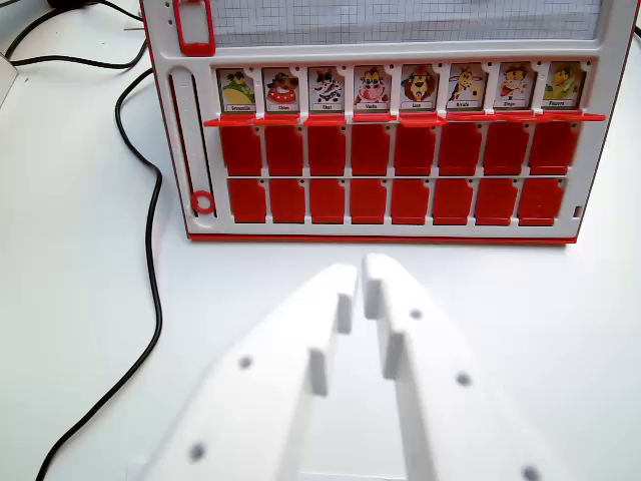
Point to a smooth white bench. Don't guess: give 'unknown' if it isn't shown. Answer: (81, 331)
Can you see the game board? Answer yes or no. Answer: Yes.
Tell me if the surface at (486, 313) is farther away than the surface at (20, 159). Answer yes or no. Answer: No.
